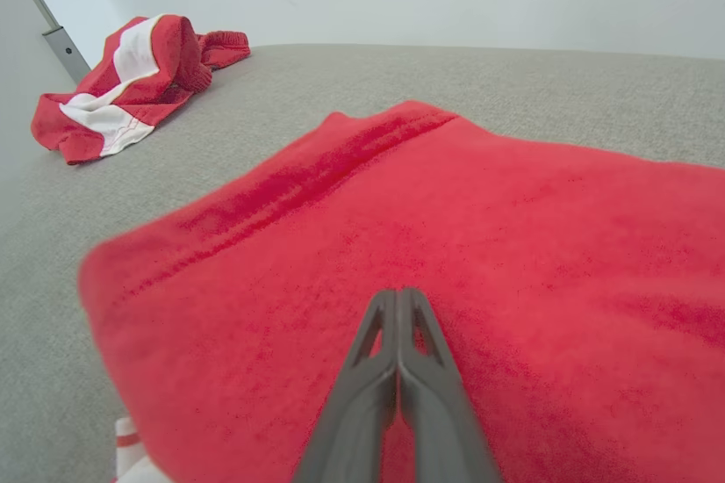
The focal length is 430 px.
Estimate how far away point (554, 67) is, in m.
0.279
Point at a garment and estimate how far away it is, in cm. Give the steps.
Pixel: (157, 64)
Endpoints: (48, 148), (194, 33)
Apparent size = sqrt((194 - 48)^2 + (148 - 33)^2) = 186 px
Physical size: about 16.1 cm
Distance from the camera = focal length * physical size / apparent size = 430 * 16.1 / 186 = 37.2 cm
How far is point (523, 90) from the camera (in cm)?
25.9
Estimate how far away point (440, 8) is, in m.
0.521
